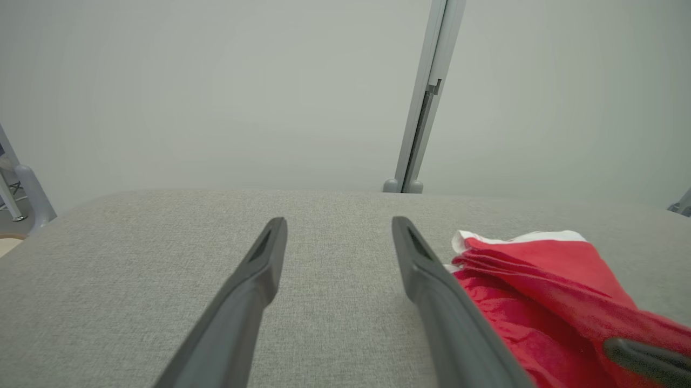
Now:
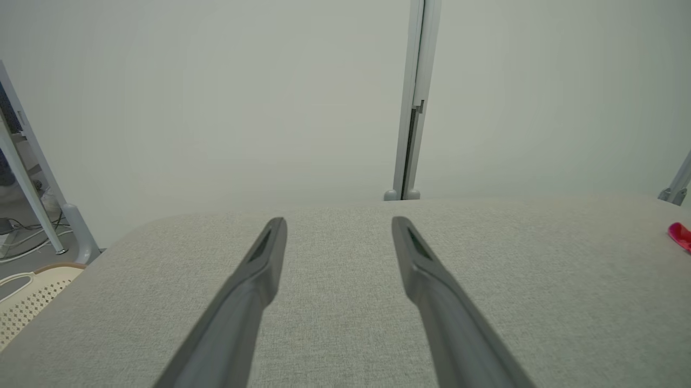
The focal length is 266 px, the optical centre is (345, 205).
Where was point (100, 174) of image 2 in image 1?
[58, 133]
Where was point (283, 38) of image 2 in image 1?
out of view
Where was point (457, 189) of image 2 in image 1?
[463, 184]
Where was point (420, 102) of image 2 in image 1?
[436, 81]
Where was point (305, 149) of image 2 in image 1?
[300, 124]
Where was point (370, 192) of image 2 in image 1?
[368, 179]
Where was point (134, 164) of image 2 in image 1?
[98, 124]
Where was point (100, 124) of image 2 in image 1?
[59, 73]
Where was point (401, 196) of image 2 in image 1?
[403, 187]
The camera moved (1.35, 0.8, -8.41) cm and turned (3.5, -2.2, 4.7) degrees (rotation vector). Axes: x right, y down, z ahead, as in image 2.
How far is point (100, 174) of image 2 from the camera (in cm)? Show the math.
Match in image 1: (58, 133)
Lens distortion: too large to triangulate
Depth by eye ≈ 72.4 cm
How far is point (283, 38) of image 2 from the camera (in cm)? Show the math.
Match in image 1: out of view, so can't triangulate
Depth by eye ≈ 61.8 cm
